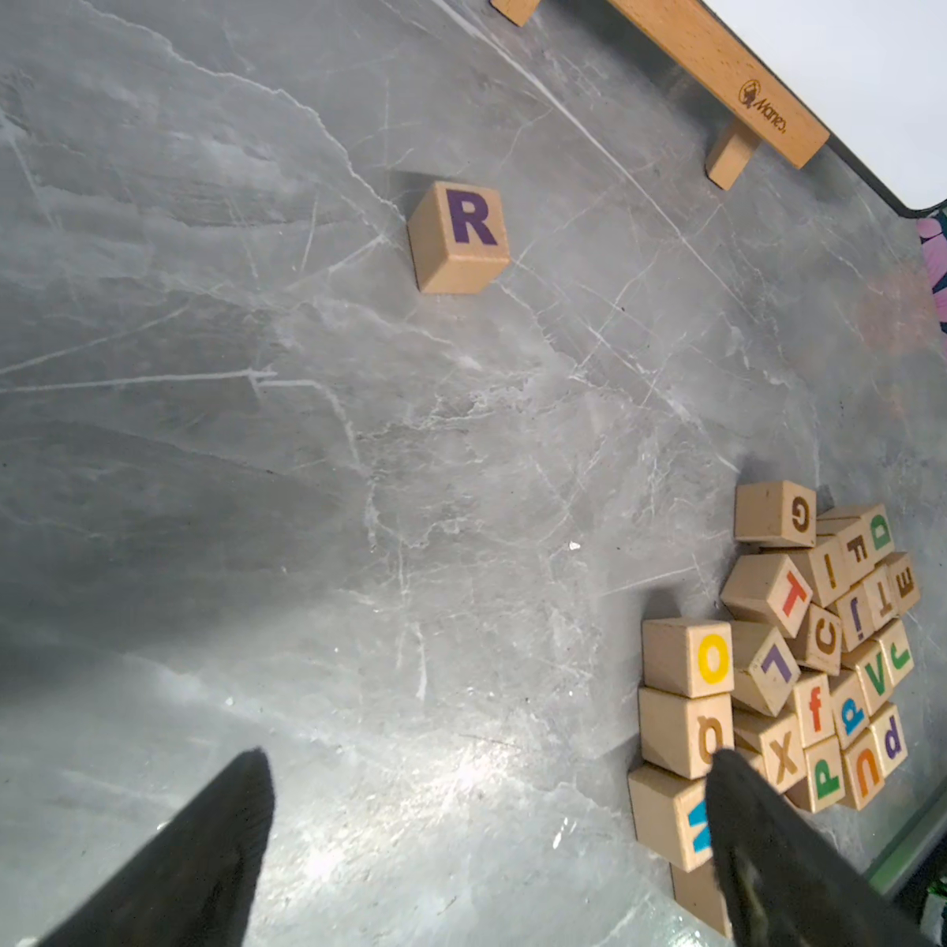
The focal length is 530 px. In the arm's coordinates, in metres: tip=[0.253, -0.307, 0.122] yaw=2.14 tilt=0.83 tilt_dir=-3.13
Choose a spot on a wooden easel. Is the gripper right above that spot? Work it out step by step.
Wooden easel: pixel (772, 120)
Where the gripper would land: (343, 688)
Error right in the image ≈ 0.196 m
Error up in the image ≈ 0.263 m
Image right, in the arm's axes = (cos(yaw), sin(yaw)) = (cos(2.14), sin(2.14)) = (-0.539, 0.842)
Image up, in the arm's axes = (-sin(yaw), cos(yaw)) = (-0.842, -0.539)
Move = error right × image right + error up × image up = 0.196 × (-0.539, 0.842) + 0.263 × (-0.842, -0.539) = (-0.327, 0.023) m
Target = tip + move = (0.253, -0.307) + (-0.327, 0.023) = (-0.074, -0.284) m
Length of the move = √((-0.327)² + 0.023²) = 0.328 m
Lined up (within 0.02 m)? 0.328 ≥ 0.02, so no
